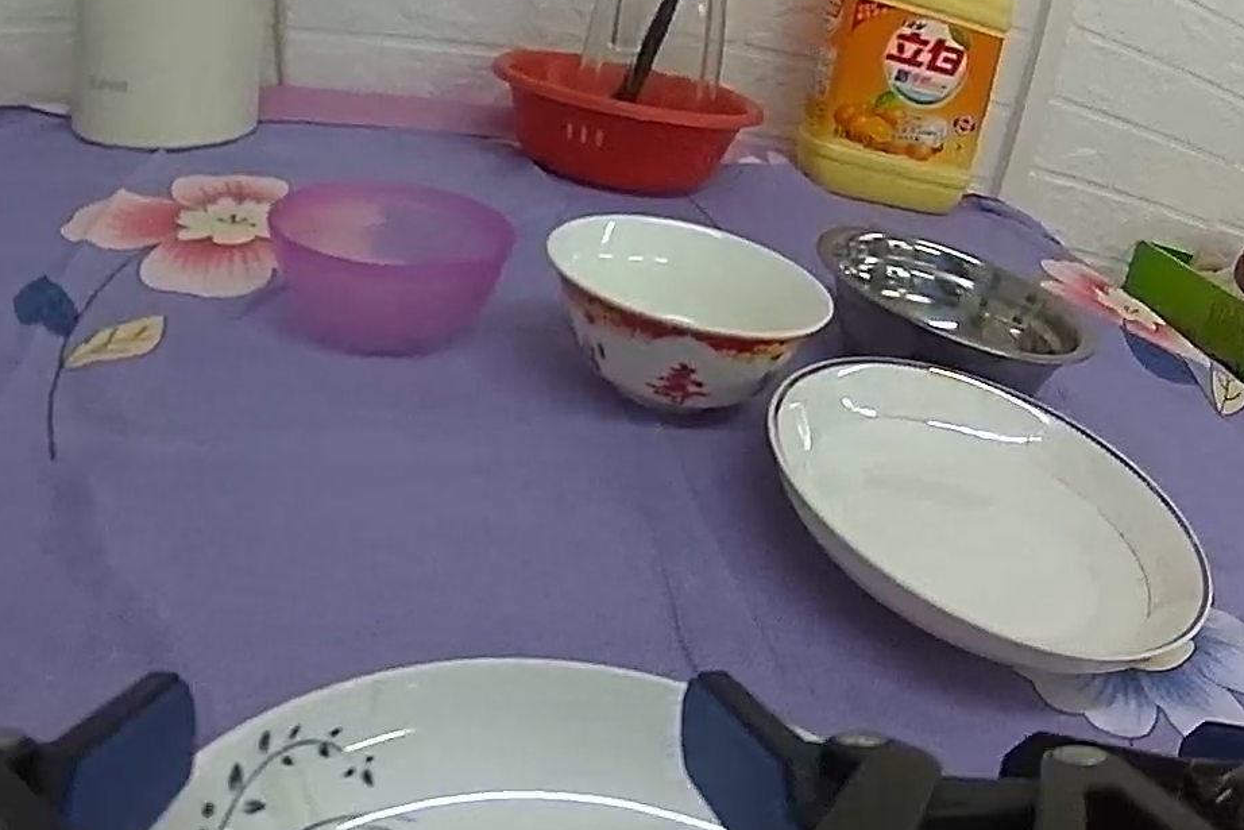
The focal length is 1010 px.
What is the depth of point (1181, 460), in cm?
42.3
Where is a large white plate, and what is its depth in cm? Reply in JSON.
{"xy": [962, 501], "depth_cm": 34.9}
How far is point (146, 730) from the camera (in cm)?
11.9
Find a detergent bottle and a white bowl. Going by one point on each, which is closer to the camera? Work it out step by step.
Detergent bottle: pixel (918, 26), depth ≈ 64.7 cm
White bowl: pixel (700, 348), depth ≈ 34.0 cm
Comparison: 34.0 < 64.7
Answer: white bowl
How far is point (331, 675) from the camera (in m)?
0.245
